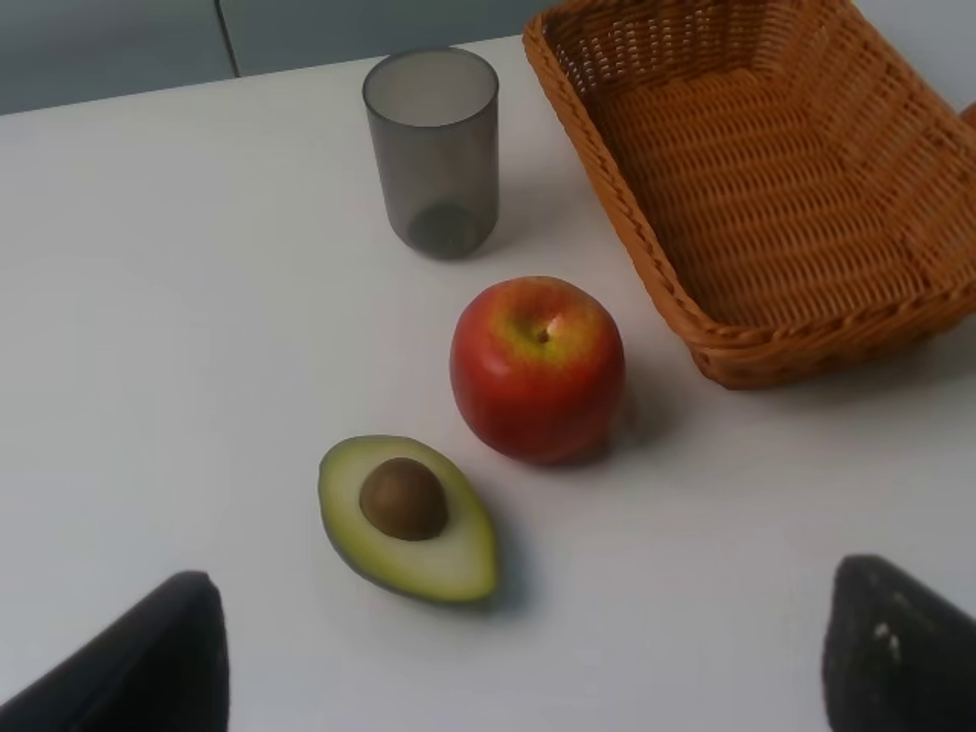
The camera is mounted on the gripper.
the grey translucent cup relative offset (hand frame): left 3.2 cm, up 0.1 cm and forward 34.6 cm
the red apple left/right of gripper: right
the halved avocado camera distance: 36.0 cm
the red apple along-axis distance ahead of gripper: 24.4 cm
